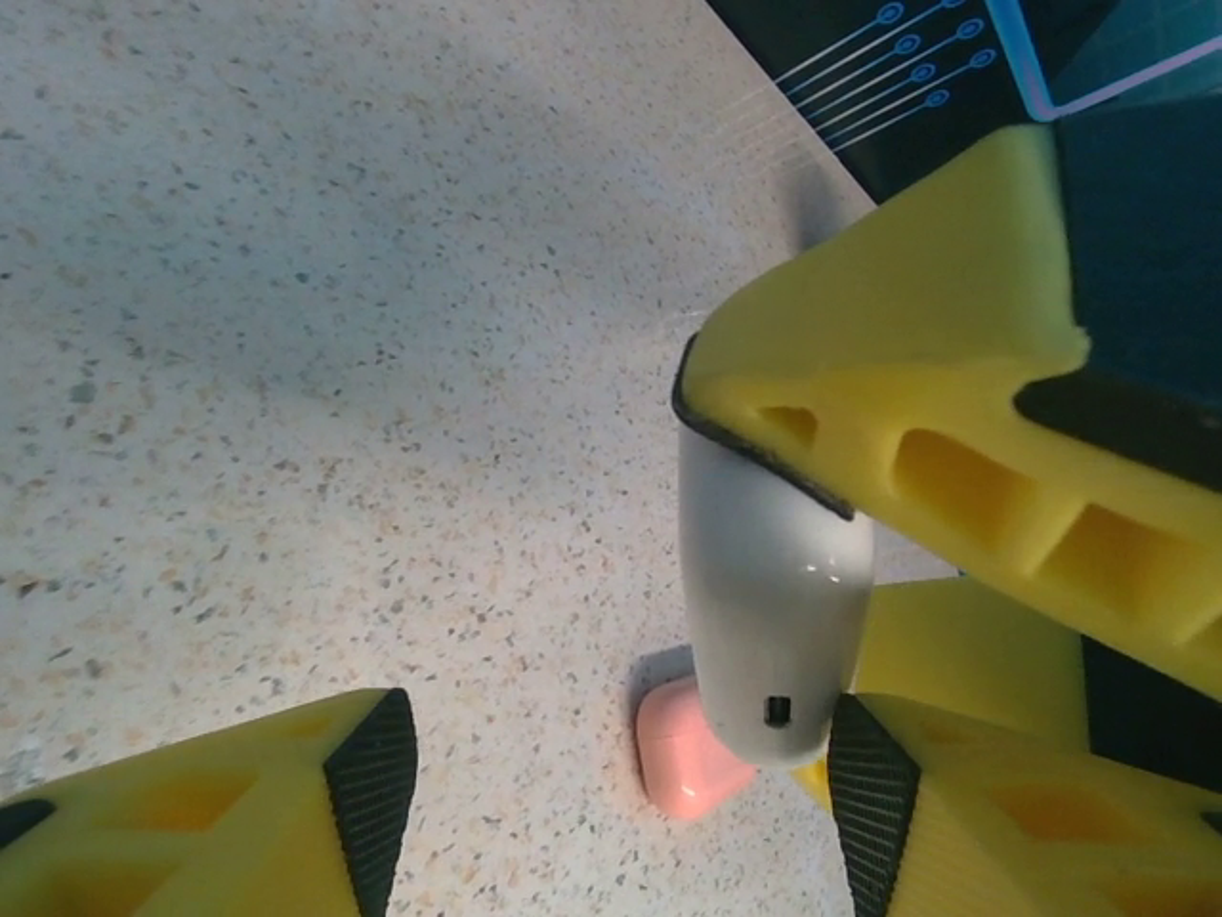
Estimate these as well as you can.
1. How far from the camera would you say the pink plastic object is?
244 mm
